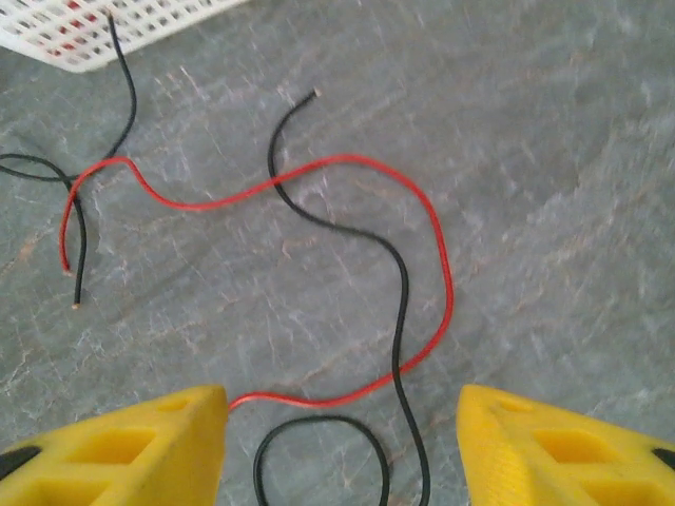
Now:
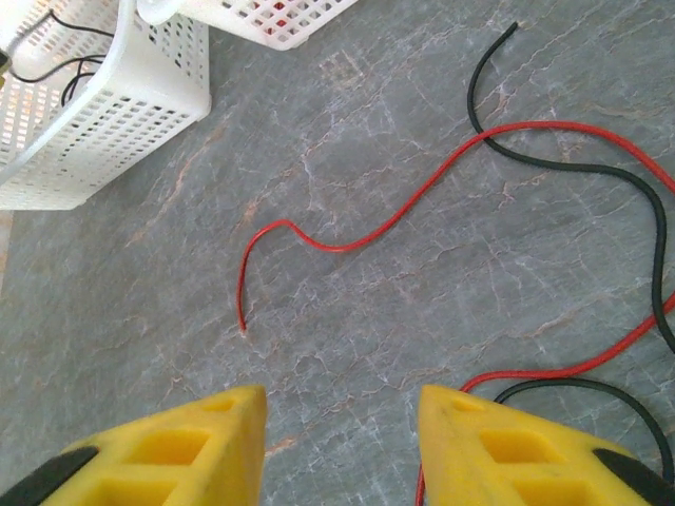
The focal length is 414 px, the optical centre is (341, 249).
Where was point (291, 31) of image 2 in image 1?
[84, 56]
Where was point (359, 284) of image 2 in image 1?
[147, 333]
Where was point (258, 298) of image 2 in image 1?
[33, 349]
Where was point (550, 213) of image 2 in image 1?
[318, 272]
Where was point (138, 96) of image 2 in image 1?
out of view
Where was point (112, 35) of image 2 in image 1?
out of view
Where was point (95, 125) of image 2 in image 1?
out of view
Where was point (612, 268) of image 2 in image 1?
[361, 323]
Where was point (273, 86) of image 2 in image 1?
[64, 110]
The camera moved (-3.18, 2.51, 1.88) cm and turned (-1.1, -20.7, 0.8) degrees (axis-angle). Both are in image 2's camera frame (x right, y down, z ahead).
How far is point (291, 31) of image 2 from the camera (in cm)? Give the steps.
In image 1: (84, 56)
Lens distortion: small
Without the rotation = (84, 56) rotated by (1.1, 20.7, -0.8) degrees = (256, 75)
Shift in y = 75 - 31 = 44 px
Pixels from centre = 75 - 249 = -174 px
Depth = (focal length * move down - pixels from centre * move ahead) / shift = (414 * 2.51 - (-174) * 1.88) / 44 = (1039.14 - (-327.12)) / 44 = 1366.26 / 44 = 31.1 cm
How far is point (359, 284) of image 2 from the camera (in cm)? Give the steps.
In image 1: (147, 333)
Lens distortion: small
Without the rotation = (147, 333) rotated by (1.1, 20.7, -0.8) degrees = (310, 319)
Shift in x = 310 - 359 = -49 px
Pixels from centre = 310 - 341 = -31 px
Depth = (focal length * move right - pixels from centre * move ahead) / shift = (414 * (-3.18) - (-31) * 1.88) / (-49) = (-1316.52 - (-58.28)) / (-49) = -1258.24 / (-49) = 25.7 cm
